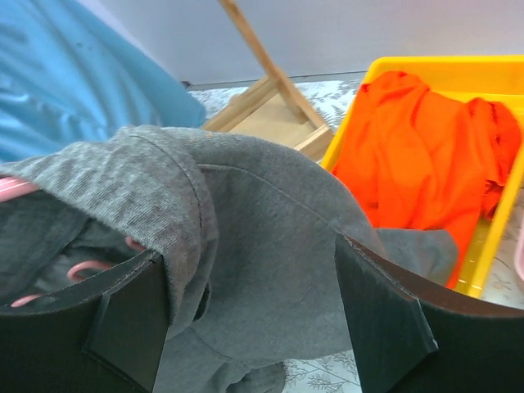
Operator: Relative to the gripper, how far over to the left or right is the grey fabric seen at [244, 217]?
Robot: 0.9 centimeters to the left
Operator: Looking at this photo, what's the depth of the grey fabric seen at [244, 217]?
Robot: about 17.7 centimeters
